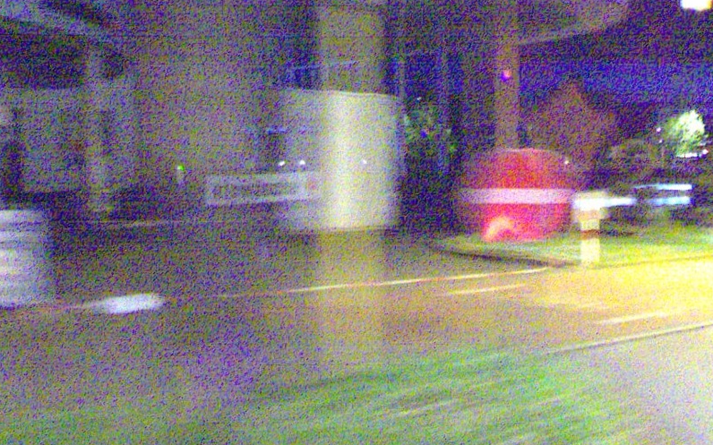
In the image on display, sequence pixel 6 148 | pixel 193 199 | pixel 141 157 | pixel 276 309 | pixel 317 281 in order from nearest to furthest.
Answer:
pixel 193 199
pixel 276 309
pixel 317 281
pixel 6 148
pixel 141 157

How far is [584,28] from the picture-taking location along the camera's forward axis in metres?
61.5

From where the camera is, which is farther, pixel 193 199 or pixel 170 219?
pixel 170 219

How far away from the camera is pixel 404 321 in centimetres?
830

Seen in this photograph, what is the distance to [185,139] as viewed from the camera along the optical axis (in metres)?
3.38

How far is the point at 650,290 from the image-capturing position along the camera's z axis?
11.2m

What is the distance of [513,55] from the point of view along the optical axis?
6826cm

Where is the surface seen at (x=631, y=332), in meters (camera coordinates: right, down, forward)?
(2.51, 0.97, 8.24)

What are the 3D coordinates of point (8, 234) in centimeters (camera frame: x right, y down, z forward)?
(-311, 10, 785)

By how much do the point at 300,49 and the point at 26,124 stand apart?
113ft

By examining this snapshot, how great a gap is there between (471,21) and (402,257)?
4447 cm

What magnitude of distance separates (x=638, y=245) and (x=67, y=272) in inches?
411

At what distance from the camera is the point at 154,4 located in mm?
43916

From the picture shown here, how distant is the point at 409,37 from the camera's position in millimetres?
63908

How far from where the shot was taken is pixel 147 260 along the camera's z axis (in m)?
13.8

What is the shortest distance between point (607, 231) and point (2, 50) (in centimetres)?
2238

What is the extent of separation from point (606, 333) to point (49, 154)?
119ft

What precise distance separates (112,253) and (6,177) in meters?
28.6

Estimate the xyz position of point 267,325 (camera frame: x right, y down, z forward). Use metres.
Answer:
(-0.79, 0.87, 7.85)

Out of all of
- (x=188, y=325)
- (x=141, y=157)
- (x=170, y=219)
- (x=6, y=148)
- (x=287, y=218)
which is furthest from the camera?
(x=141, y=157)

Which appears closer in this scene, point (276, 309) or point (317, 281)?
point (276, 309)

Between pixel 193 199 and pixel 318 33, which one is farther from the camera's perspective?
pixel 318 33

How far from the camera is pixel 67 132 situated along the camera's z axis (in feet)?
134
